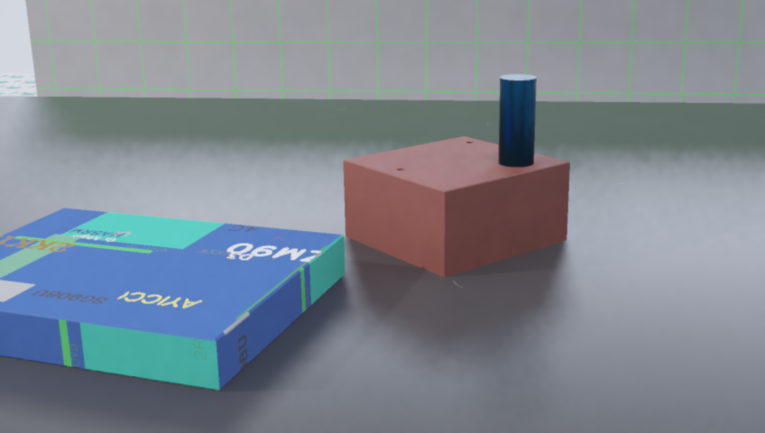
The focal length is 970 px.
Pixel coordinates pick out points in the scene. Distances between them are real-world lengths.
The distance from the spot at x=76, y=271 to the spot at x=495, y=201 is 20cm.
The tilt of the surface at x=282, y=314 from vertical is 0 deg.
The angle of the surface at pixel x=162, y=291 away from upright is 90 deg.
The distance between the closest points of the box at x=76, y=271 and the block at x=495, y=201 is 3cm.
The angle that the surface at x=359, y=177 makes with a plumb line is 0 deg.
